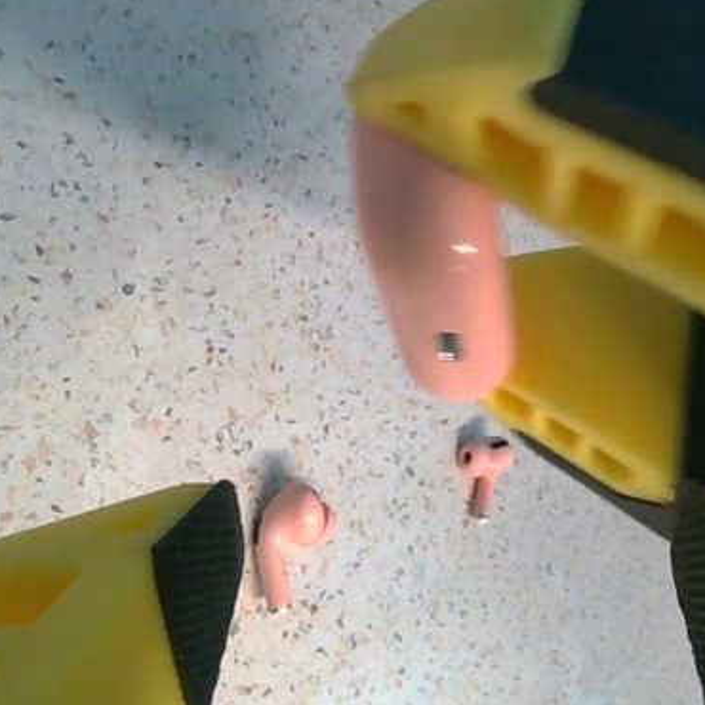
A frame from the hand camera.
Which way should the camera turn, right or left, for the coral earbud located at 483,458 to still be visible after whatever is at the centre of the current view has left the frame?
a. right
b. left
a. right
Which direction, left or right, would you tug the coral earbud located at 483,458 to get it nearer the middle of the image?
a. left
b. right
a. left
